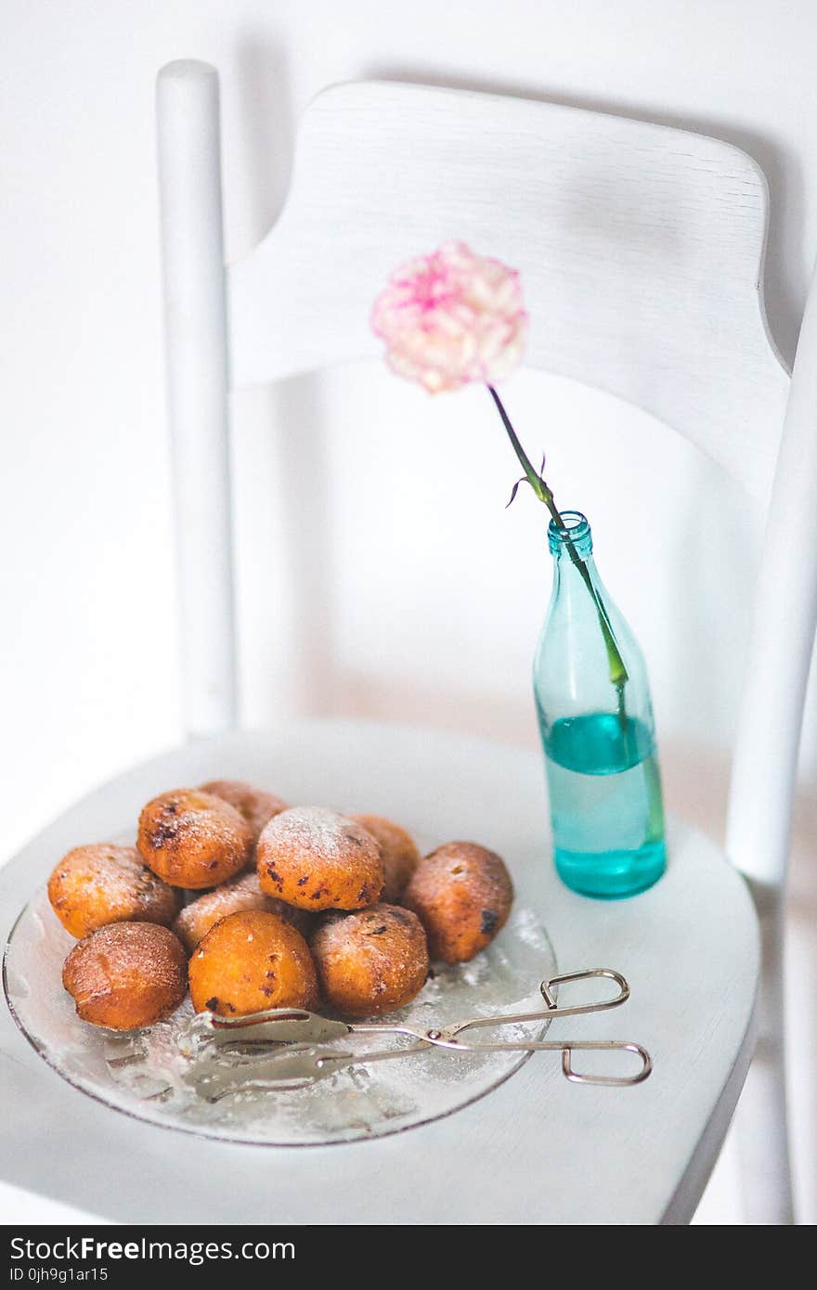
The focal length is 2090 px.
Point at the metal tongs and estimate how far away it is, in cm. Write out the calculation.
Position in the image: (311, 1034)
Endpoints: (184, 1052), (641, 1045)
Apparent size = sqrt((641 - 184)^2 + (1052 - 1045)^2) = 457 px
Real size: about 18.3 cm
Distance = focal length * real size / apparent size = 2090 * 18.3 / 457 = 83.7 cm
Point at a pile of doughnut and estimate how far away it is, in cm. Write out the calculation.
Position in the image: (265, 911)
Endpoints: (59, 919), (512, 896)
Apparent size = sqrt((512 - 59)^2 + (919 - 896)^2) = 454 px
Real size: about 19.0 cm
Distance = focal length * real size / apparent size = 2090 * 19.0 / 454 = 87.5 cm
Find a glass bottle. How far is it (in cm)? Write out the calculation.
Position in the image: (595, 731)
Endpoints: (568, 511), (615, 898)
Apparent size = sqrt((615 - 568)^2 + (898 - 511)^2) = 390 px
Real size: about 17.3 cm
Distance = focal length * real size / apparent size = 2090 * 17.3 / 390 = 92.7 cm
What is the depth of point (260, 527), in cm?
120.1
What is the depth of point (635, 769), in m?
0.924
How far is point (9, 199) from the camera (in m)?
1.155
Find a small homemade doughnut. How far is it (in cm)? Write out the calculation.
Position in the image: (232, 905)
Endpoints: (175, 920), (304, 909)
Apparent size = sqrt((304 - 175)^2 + (920 - 909)^2) = 129 px
Real size: about 5.5 cm
Distance = focal length * real size / apparent size = 2090 * 5.5 / 129 = 89.1 cm
